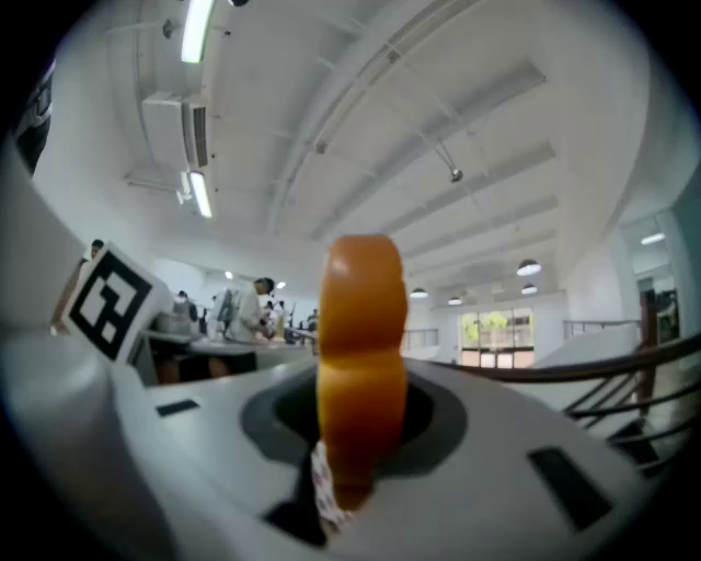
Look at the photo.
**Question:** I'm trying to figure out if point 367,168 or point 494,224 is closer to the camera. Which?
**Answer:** point 367,168

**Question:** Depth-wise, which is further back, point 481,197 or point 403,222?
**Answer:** point 403,222

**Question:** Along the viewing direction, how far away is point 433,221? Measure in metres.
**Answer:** 3.09

